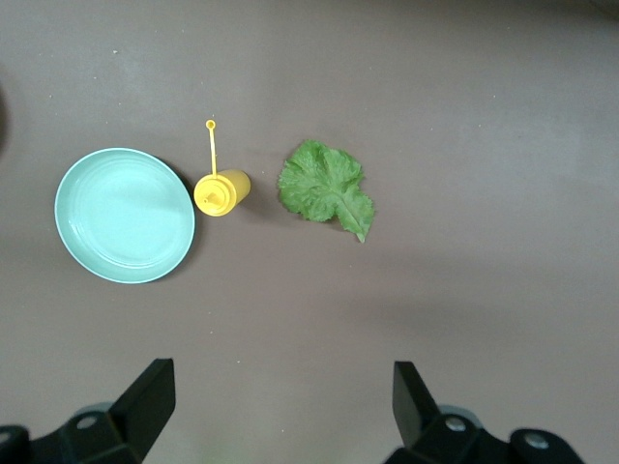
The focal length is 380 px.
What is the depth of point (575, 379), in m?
0.626
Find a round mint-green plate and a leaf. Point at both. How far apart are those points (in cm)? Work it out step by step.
Round mint-green plate: at (123, 208), depth ≈ 55.1 cm
Leaf: at (321, 176), depth ≈ 52.9 cm
Difference in the image plane ≈ 29.6 cm
Depth difference = 55.1 - 52.9 = 2.2 cm
Distance = √(difference in the image plane² + depth difference²) = √(29.6² + 2.2²) = 29.7 cm
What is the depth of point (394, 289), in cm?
59.0
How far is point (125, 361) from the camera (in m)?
0.609
